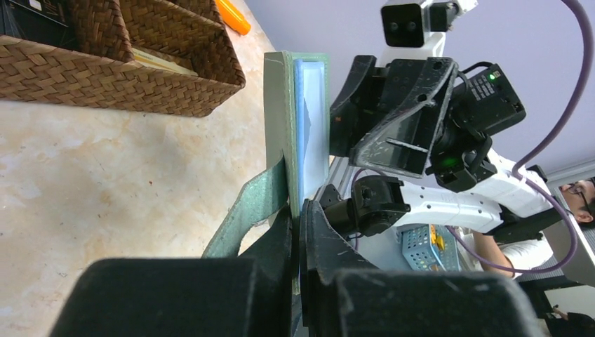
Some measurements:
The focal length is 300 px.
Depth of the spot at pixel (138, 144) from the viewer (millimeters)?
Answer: The spot at pixel (138, 144) sits about 326mm away.
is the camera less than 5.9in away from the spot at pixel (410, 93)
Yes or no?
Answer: No
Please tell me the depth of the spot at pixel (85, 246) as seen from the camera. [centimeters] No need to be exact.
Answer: 25cm, roughly.
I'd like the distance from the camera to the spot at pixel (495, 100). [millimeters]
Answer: 294mm, roughly.
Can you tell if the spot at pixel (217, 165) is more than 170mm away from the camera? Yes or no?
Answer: Yes
